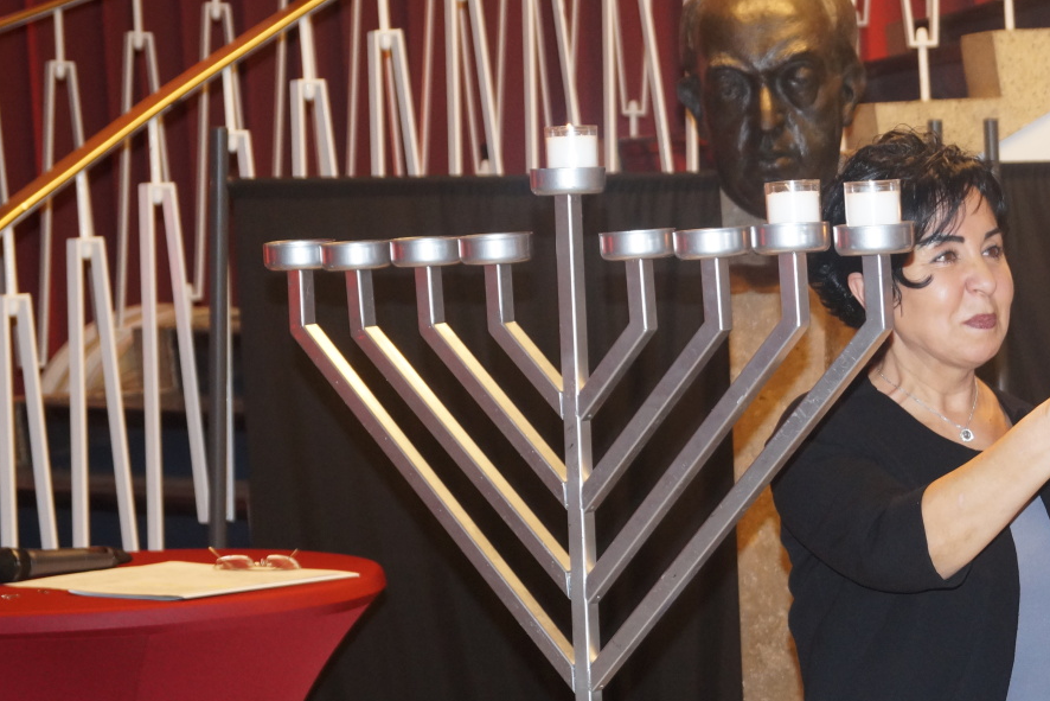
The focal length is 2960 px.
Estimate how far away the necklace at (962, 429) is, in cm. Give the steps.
Opposite edges: (891, 390), (978, 398)
Physical size ≈ 8.5 cm
Apparent size = √((978 - 891)² + (398 - 390)²) = 87 px
Distance = focal length × physical size / apparent size = 2960 × 8.5 / 87 = 289.2 cm
